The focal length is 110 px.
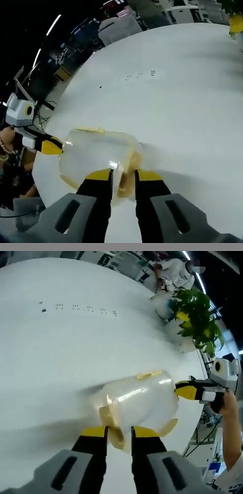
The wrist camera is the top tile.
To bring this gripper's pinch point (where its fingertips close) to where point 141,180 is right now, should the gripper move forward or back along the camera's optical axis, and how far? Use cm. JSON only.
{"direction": "back", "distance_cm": 3.7}

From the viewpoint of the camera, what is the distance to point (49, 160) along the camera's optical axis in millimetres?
382

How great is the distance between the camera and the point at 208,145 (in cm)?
13.3

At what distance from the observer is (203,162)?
0.412ft

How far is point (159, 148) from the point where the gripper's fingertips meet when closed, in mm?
80

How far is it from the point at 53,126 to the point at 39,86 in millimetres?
5629

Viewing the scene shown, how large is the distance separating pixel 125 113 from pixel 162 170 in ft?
0.529

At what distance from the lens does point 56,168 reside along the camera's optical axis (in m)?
0.325

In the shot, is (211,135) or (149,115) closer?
(211,135)

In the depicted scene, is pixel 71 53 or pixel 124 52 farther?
pixel 71 53

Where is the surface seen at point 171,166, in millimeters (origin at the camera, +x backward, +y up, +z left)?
(-154, -75, -84)

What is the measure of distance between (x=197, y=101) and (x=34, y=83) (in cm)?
620.4

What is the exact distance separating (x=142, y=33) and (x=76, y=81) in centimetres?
59.1

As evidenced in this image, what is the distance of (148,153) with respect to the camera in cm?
18.8

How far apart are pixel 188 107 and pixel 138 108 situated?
11.5cm

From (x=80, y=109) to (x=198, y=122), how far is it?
15.87 inches

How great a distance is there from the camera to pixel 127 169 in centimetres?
11.9

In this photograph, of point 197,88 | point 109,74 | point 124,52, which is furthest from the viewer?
point 124,52

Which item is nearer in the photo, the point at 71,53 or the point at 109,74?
the point at 109,74

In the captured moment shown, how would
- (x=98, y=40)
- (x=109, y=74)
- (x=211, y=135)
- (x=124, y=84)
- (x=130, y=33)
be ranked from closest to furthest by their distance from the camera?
(x=211, y=135), (x=124, y=84), (x=109, y=74), (x=130, y=33), (x=98, y=40)

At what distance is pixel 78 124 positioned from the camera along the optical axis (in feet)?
1.200

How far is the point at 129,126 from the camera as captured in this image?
0.242m

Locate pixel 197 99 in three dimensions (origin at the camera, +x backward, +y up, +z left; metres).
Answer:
(-0.180, 0.048, -0.158)

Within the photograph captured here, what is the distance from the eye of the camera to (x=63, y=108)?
1.783ft

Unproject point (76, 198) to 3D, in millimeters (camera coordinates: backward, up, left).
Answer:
(-53, -52, 30)

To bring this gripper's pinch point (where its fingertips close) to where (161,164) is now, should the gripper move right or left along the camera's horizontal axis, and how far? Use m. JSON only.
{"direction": "right", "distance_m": 0.057}

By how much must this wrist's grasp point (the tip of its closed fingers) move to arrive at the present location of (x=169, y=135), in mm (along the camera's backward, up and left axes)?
(-56, 32, -77)
